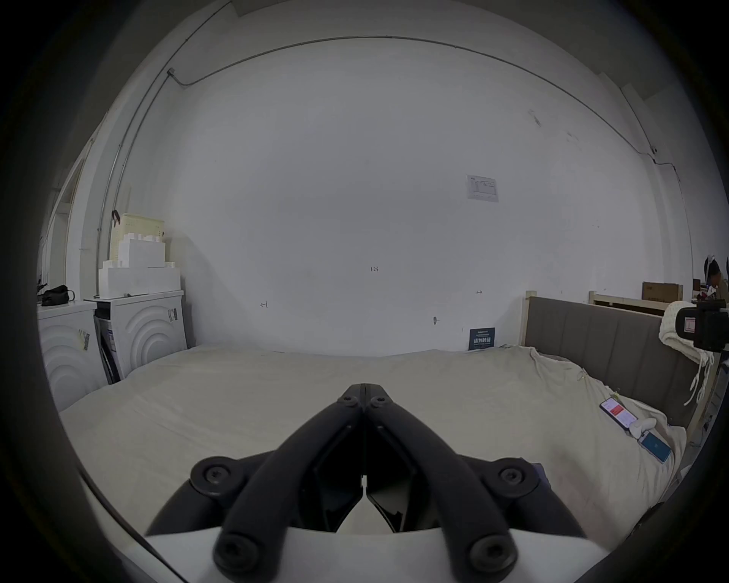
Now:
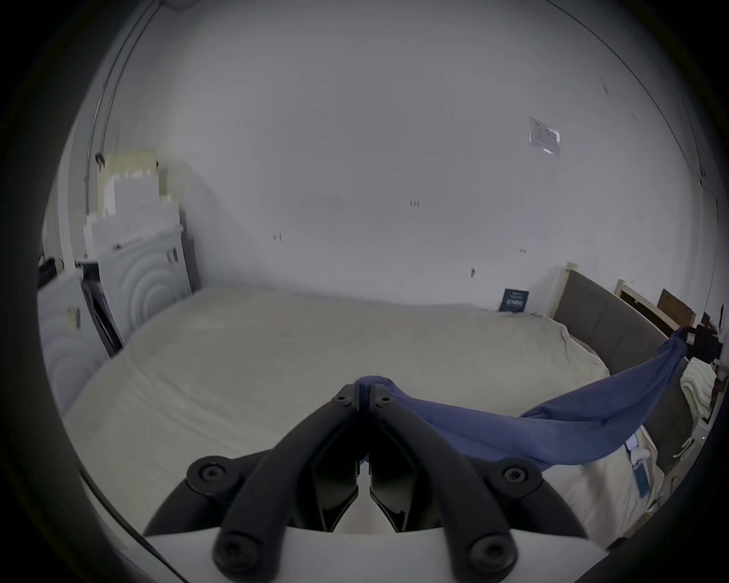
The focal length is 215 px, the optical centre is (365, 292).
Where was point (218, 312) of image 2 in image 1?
[211, 362]
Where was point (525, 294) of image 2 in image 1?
[491, 330]
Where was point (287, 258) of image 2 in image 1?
[272, 322]
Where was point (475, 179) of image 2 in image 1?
[423, 239]
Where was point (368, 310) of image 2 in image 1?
[341, 361]
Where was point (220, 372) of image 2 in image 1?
[210, 401]
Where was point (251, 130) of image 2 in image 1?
[242, 213]
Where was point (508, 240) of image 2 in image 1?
[462, 284]
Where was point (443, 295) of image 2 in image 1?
[411, 344]
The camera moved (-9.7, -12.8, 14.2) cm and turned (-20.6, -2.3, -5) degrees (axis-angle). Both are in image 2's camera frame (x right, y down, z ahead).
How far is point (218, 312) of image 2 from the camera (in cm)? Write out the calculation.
In image 1: (211, 362)
Lens distortion: too large to triangulate
Depth: about 77.3 cm
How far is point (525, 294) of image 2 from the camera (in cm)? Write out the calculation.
In image 1: (491, 330)
Lens distortion: too large to triangulate
Depth: about 99.6 cm
